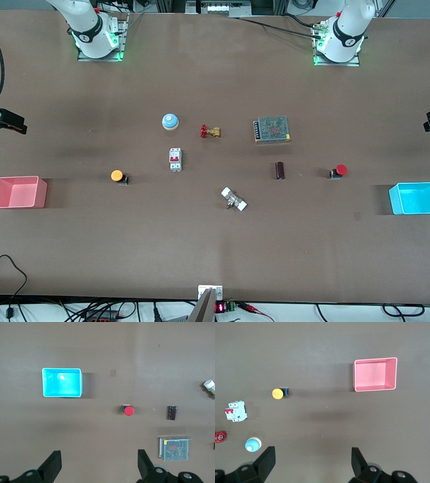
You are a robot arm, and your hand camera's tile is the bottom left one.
If you measured straight from the spot at (69, 409) to the red button at (128, 411) with a ruler, what would you get? Answer in cm. Return JSON.
Answer:
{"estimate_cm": 25.9}
Distance of the red button at (128, 411) from the lens? Answer in cm. Return JSON.
Answer:
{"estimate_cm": 50.6}
How far away from the viewer does the spot at (121, 413) sit? Answer in cm. Return JSON.
Answer:
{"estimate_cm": 58.3}
